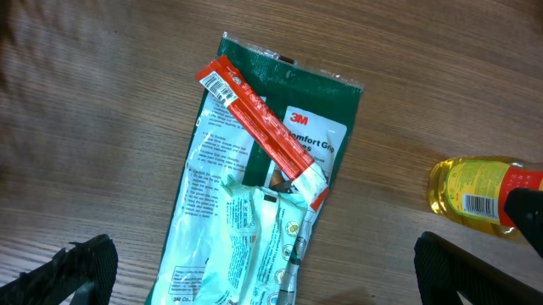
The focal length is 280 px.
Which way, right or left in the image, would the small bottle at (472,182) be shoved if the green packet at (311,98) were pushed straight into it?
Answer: right
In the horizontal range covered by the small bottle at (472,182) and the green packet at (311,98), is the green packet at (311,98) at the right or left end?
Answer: left
